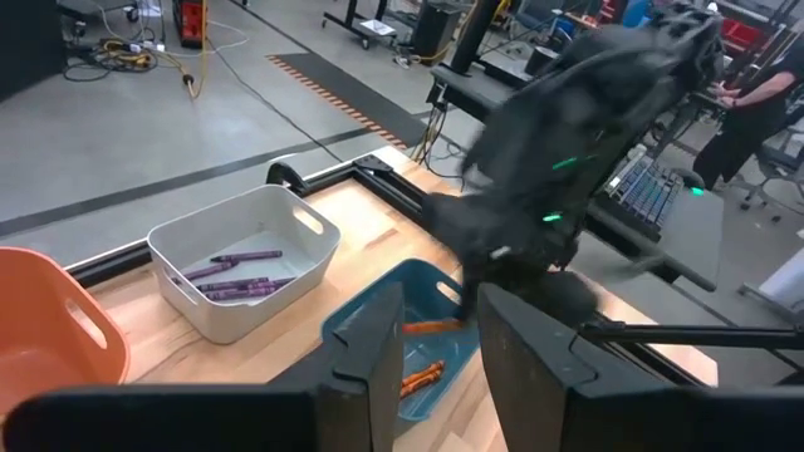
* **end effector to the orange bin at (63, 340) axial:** 21.4 centimeters
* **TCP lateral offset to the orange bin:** 32.5 centimeters to the left
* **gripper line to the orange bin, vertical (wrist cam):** 16.6 centimeters down
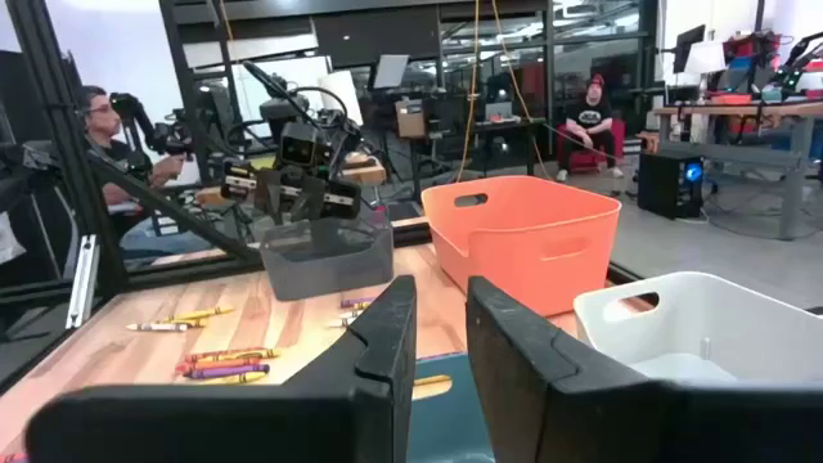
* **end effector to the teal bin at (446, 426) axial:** 13.3 centimeters
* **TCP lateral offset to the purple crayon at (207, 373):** 22.2 centimeters to the left
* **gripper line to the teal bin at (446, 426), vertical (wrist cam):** 17.8 centimeters down
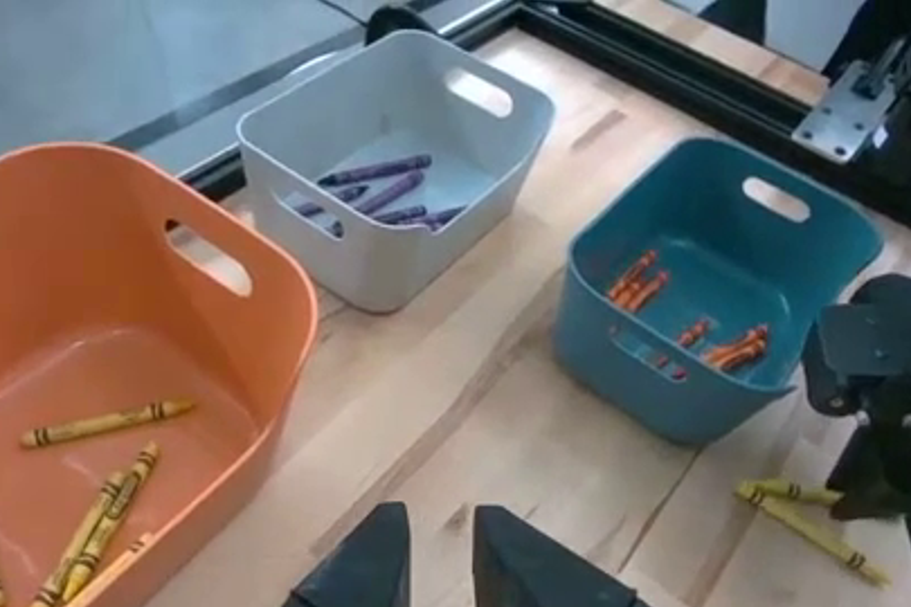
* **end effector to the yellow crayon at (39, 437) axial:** 26.1 centimeters
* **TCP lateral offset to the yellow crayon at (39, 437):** 19.1 centimeters to the left
